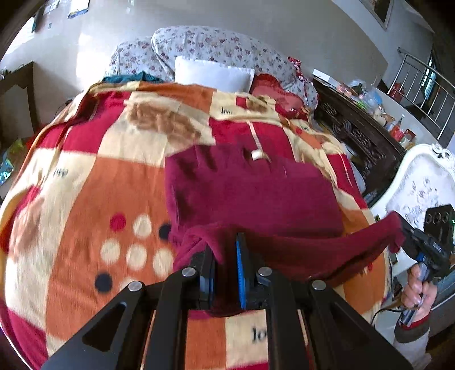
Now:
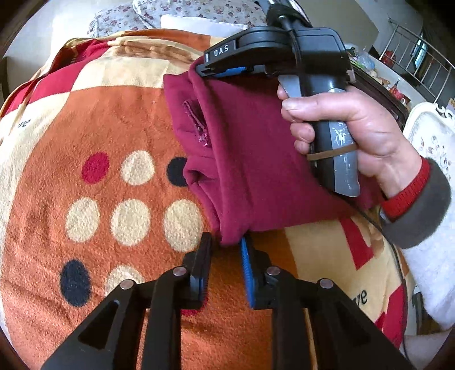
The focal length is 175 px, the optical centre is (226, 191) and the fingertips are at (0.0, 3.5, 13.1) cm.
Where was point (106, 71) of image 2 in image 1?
[122, 142]
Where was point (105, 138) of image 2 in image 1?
[123, 202]
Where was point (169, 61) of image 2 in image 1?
[168, 138]
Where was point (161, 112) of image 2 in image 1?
[159, 187]
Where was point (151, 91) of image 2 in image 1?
[152, 168]
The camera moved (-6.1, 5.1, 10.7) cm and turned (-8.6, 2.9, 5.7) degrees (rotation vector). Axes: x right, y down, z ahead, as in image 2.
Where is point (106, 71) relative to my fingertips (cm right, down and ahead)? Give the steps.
Same point in image 1: (122, 142)
Lens distortion: too large to triangulate
Depth ≈ 15.4 cm
Right of the camera ≈ -16.6 cm
Down from the camera ≈ -16.6 cm
From the fingertips = (right, down, depth) - fingertips = (-16.6, -16.6, 15.4) - (0.0, 3.5, 13.1) = (-16.6, -20.1, 2.3) cm
Between the fingers? no
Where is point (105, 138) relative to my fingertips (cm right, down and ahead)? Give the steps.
Same point in image 1: (123, 202)
Lens distortion: too large to triangulate
Depth ≈ 13.7 cm
Right of the camera ≈ -11.9 cm
Down from the camera ≈ -5.2 cm
From the fingertips = (right, down, depth) - fingertips = (-11.9, -5.2, 13.7) - (0.0, 3.5, 13.1) = (-11.9, -8.7, 0.6) cm
Between the fingers? no
